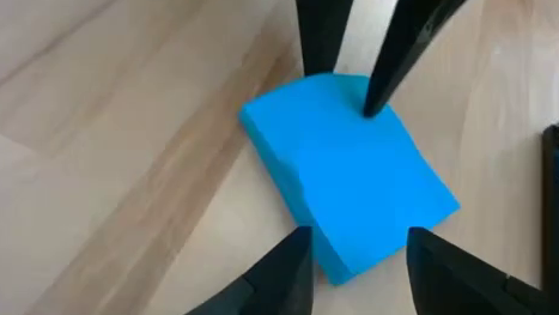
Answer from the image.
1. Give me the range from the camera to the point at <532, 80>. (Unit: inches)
10.0 in
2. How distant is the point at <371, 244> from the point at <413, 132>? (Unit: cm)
7.8 cm
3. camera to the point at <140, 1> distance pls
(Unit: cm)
16.3 cm
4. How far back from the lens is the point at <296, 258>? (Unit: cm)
8.2 cm
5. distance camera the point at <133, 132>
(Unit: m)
0.137 m
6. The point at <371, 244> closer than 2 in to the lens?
No
